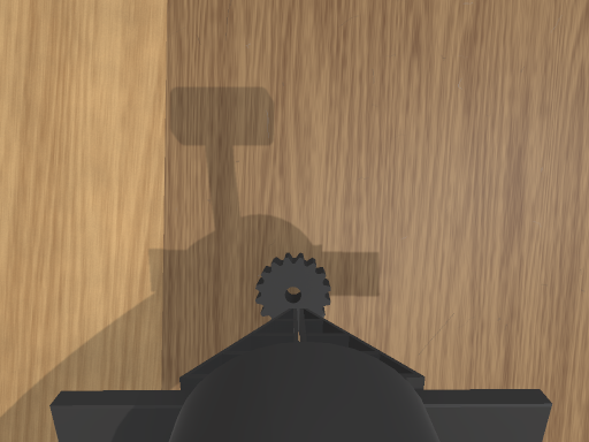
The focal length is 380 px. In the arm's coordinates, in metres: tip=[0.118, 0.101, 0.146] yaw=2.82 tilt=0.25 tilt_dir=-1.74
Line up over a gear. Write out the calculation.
Gear: pixel (292, 277)
Where the gripper would land: (299, 288)
Error right in the picture ≈ -0.004 m
Error up in the picture ≈ 0.005 m
Picture right, in the arm's axes = (cos(yaw), sin(yaw)) = (cos(2.82), sin(2.82)) = (-0.949, 0.316)
Picture up, in the arm's axes = (-sin(yaw), cos(yaw)) = (-0.316, -0.949)
Move = error right * picture right + error up * picture up = -0.004 * (-0.949, 0.316) + 0.005 * (-0.316, -0.949) = (0.002, -0.006) m
Goal = tip + move = (0.118, 0.101) + (0.002, -0.006) = (0.120, 0.095) m
Distance to move = sqrt(0.002^2 + (-0.006)^2) = 0.006 m
Lined up to begin with (within 0.02 m)? 0.006 < 0.02, so yes
